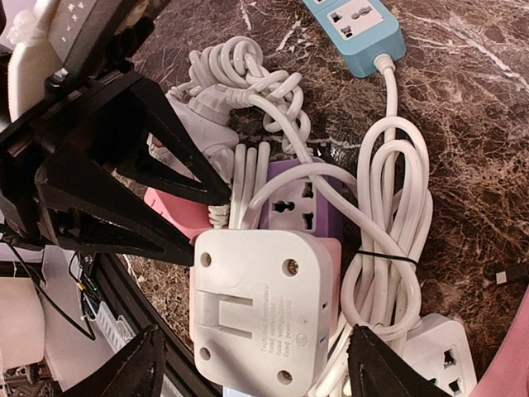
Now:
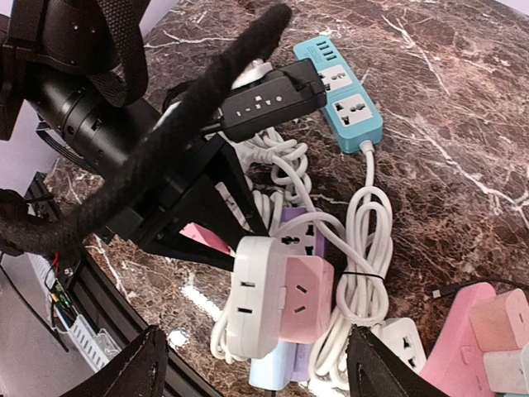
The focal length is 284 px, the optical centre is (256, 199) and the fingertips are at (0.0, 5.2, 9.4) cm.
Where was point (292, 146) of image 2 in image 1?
[281, 79]
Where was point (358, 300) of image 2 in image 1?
[374, 298]
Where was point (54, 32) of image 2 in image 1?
out of view
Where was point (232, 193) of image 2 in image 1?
[167, 146]
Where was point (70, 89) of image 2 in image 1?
out of view
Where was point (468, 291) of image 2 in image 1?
out of view
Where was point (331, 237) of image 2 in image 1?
[334, 200]
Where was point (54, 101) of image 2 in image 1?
out of view
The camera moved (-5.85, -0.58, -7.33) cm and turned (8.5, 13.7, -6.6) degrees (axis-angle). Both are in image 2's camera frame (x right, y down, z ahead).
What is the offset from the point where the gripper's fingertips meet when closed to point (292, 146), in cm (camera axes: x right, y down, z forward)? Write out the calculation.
Same point in image 1: (281, 79)
Lens distortion: small
Without the rotation = (281, 79) rotated by (-8.5, -13.7, 6.6) degrees = (224, 126)
Shift in x = 224 - 292 = -68 px
Pixels from centre = 224 - 256 = -32 px
Depth = (focal length * move right - pixels from centre * move ahead) / shift = (284 * (-5.85) - (-32) * (-7.33)) / (-68) = (-1661.4 - 234.56) / (-68) = -1895.96 / (-68) = 27.9 cm
Right of the camera = (x - centre x) * depth / focal length = (292 - 256) * 27.9 / 284 = 3.5 cm
Down from the camera = (y - centre y) * depth / focal length = (146 - 199) * 27.9 / 284 = -5.2 cm
Offset = (right, down, depth) - fingertips = (3.5, -5.2, 27.9) - (0.0, 5.2, 9.4) = (3.5, -10.4, 18.5) cm
Between the fingers? no
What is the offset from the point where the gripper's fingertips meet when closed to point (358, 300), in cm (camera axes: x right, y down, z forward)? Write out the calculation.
Same point in image 1: (374, 298)
Lens distortion: noticeable, but triangulation still works here
Without the rotation = (374, 298) rotated by (-8.5, -13.7, 6.6) degrees = (291, 349)
Shift in x = 291 - 358 = -67 px
Pixels from centre = 291 - 256 = 35 px
Depth = (focal length * move right - pixels from centre * move ahead) / shift = (284 * (-5.85) - 35 * (-7.33)) / (-67) = (-1661.4 - (-256.55)) / (-67) = -1404.85 / (-67) = 21.0 cm
Right of the camera ~ 8.2 cm
Down from the camera ~ 8.2 cm
Offset = (right, down, depth) - fingertips = (8.2, 8.2, 21.0) - (0.0, 5.2, 9.4) = (8.2, 3.0, 11.6) cm
Between the fingers? no
